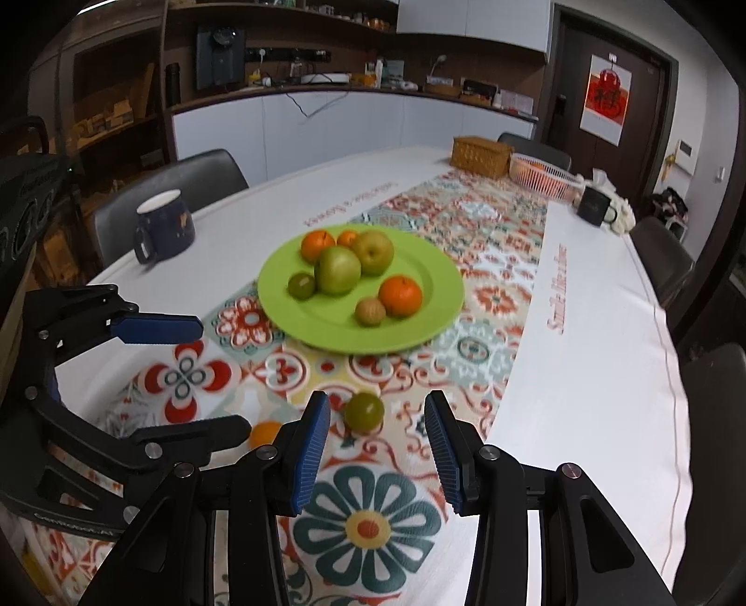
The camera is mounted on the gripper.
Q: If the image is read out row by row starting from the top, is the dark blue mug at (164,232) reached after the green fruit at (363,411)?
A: No
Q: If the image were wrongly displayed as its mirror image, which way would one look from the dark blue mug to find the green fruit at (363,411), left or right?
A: Left
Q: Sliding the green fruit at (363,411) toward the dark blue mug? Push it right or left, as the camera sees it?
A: Left
